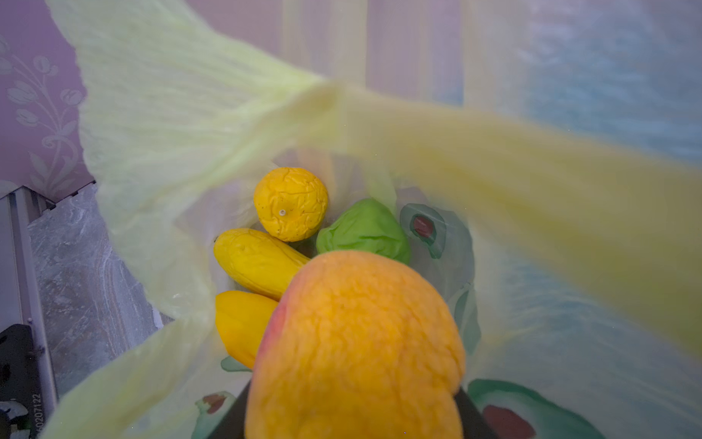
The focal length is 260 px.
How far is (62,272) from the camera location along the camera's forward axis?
289 millimetres

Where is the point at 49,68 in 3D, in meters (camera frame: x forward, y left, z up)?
(0.310, 0.375, 0.176)

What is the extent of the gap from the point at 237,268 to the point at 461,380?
0.162 meters

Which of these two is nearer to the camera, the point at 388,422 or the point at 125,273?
the point at 388,422

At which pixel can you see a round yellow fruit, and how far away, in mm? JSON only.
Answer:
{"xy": [290, 203], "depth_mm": 167}

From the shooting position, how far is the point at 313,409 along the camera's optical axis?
0.188ft

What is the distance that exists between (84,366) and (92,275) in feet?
0.299

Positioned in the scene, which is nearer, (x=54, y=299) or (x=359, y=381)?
(x=359, y=381)

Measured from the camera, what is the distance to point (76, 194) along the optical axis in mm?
345

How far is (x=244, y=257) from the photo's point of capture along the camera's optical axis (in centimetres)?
18.1

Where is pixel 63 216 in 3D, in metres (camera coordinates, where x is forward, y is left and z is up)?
(0.327, 0.371, 0.004)

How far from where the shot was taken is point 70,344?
251 millimetres

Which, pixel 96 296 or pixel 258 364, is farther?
pixel 96 296

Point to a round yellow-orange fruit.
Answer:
[357, 346]

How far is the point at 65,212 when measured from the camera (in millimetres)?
329

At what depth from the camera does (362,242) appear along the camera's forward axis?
0.135m

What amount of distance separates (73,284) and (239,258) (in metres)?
0.250

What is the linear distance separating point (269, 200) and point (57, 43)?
0.385m

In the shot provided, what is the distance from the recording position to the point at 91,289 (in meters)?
0.276
